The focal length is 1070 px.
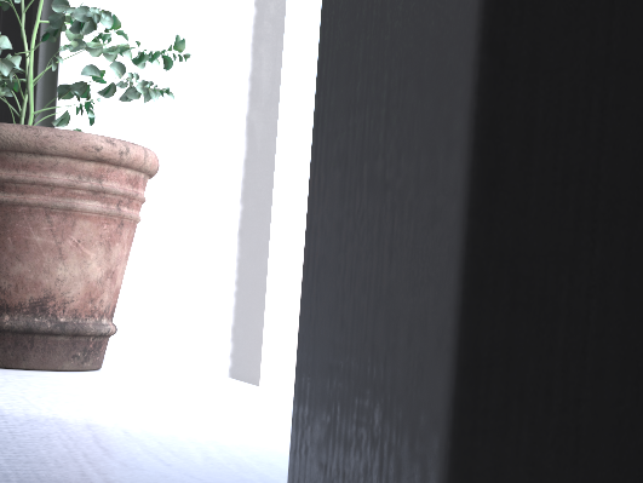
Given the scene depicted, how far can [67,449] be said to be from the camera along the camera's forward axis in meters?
0.78

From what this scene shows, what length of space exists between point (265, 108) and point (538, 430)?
5.88 feet

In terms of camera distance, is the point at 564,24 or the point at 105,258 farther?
the point at 105,258

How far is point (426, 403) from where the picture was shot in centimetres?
43

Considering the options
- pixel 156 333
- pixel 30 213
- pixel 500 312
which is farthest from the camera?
pixel 156 333

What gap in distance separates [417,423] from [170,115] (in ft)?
5.68

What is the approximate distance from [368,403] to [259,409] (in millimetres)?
726

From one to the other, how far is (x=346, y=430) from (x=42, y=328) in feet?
3.59

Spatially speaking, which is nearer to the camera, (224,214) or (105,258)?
(105,258)

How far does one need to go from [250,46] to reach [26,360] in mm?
896

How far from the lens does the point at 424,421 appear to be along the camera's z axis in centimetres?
43

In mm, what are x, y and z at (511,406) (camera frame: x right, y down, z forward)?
(75, 65, 423)

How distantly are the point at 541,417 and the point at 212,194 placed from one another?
68.4 inches

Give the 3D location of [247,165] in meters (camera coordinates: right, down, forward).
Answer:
(-0.15, -0.15, 2.16)

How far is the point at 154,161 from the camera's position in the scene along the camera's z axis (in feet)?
5.36

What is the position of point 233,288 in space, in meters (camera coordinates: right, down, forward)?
(-0.18, 0.09, 2.14)

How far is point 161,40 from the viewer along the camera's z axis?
2.10m

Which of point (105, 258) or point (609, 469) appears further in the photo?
point (105, 258)

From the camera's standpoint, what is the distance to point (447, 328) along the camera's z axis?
1.38 ft

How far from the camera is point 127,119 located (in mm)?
2073

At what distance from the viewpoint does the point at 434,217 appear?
441 millimetres

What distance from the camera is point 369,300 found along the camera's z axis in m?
0.49

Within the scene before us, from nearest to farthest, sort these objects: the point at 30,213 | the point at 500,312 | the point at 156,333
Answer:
the point at 500,312, the point at 30,213, the point at 156,333
